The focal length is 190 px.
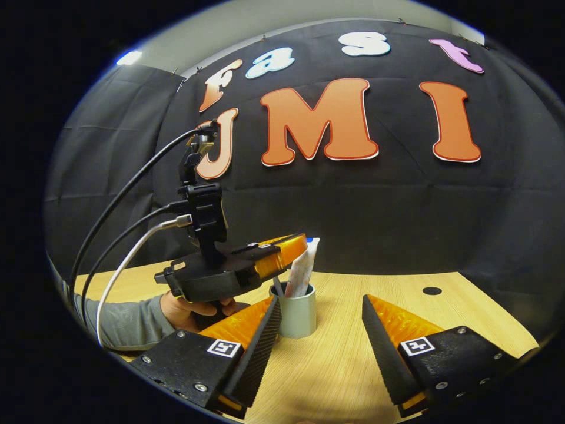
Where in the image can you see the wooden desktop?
(346, 365)

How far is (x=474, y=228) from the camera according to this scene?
0.31 m

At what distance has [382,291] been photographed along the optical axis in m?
0.36

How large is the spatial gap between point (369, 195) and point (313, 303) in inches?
13.54

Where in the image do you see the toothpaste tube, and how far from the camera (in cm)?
(300, 274), 25.9 cm

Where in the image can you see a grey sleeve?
(128,323)

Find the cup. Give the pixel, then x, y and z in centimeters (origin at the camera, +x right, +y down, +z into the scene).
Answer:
[295,311], at (1.3, 16.4, 24.1)

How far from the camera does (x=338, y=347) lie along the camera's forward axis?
0.20 metres

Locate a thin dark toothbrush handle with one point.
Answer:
(278,287)

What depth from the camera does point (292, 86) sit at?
48.9cm

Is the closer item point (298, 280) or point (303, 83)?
point (298, 280)

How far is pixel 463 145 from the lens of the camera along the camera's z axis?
28.5 centimetres

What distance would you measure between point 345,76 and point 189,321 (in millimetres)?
706

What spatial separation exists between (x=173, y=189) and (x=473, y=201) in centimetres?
120.2

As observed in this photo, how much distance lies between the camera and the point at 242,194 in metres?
0.67

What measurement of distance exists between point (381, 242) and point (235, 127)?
66.5cm

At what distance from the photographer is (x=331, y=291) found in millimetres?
413

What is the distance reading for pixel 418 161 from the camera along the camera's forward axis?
370mm

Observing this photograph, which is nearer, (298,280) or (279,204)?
(298,280)

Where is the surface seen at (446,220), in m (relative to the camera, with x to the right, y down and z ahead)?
(0.427, 0.023, 0.357)

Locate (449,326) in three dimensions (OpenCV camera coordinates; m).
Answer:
(0.263, 0.222, 0.160)

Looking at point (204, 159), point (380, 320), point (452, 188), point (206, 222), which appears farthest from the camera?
point (204, 159)
